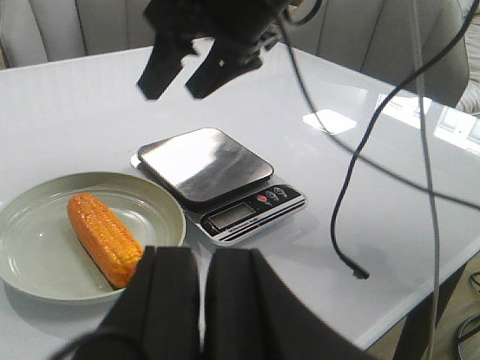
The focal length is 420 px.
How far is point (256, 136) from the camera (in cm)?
69.2
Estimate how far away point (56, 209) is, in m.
0.491
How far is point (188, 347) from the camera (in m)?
0.076
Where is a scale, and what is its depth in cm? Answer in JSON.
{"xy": [228, 191], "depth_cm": 49.7}
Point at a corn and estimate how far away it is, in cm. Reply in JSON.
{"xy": [107, 238], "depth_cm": 40.5}
